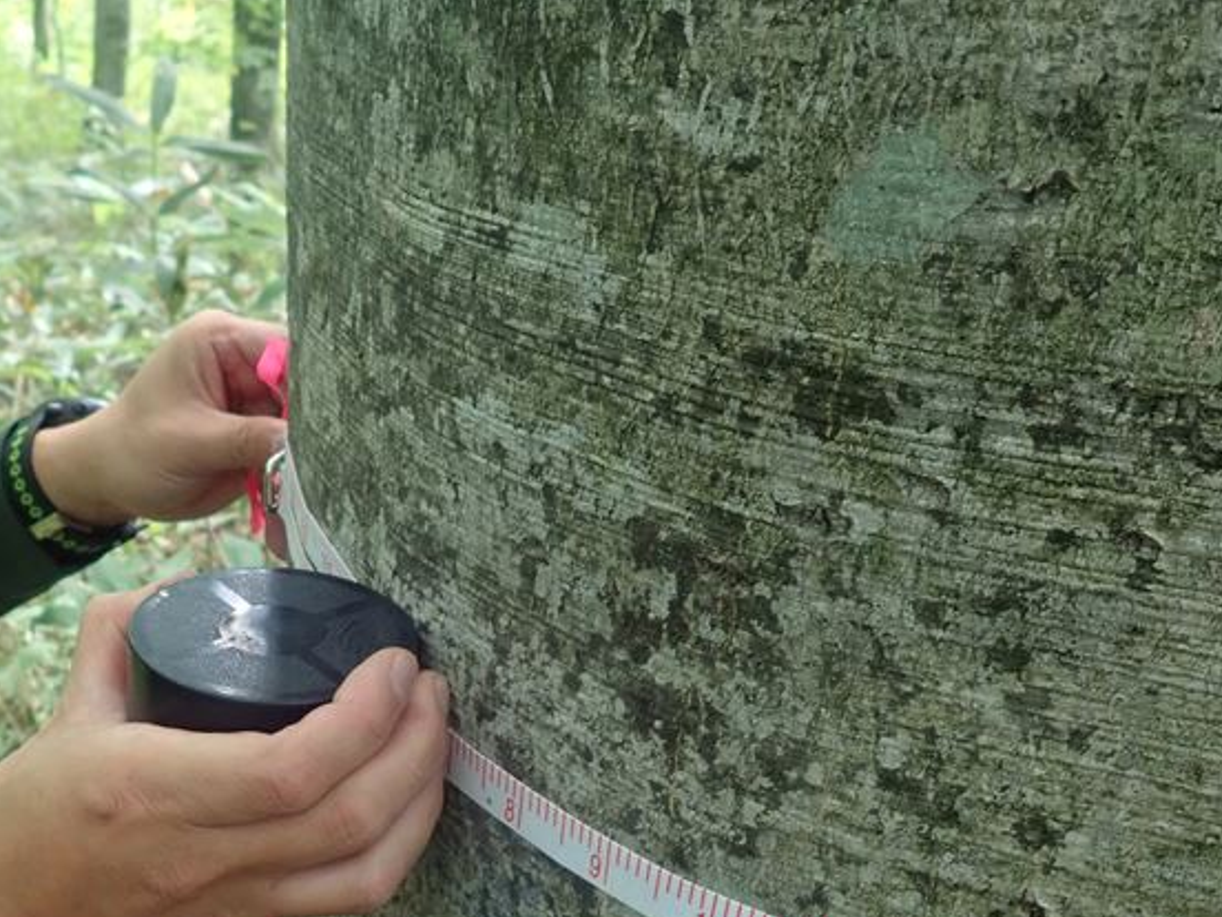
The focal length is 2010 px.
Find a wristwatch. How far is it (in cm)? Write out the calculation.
Location: (36, 492)
Endpoints: (32, 415), (78, 563)
Span in pixels = √((78 − 32)² + (563 − 415)²) = 155 px
Real span ≈ 5.7 cm
Depth = focal length × real span / span in pixels = 2010 × 5.7 / 155 = 73.9 cm
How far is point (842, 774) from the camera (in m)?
0.352
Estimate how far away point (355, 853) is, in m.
0.408
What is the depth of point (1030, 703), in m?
0.333
